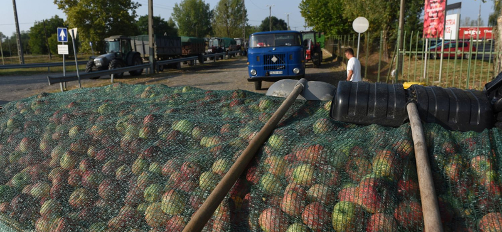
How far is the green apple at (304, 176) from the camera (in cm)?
225.8
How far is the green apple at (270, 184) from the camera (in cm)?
229.7
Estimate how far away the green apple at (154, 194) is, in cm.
249.2
